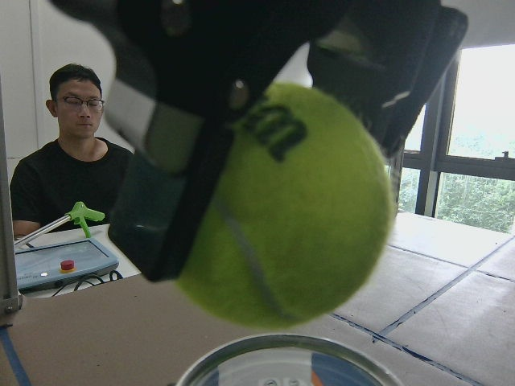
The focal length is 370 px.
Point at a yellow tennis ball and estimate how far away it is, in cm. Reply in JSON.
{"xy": [292, 235], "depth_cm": 12.2}
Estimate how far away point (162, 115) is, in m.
0.100
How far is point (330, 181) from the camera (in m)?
0.121
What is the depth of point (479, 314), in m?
0.611
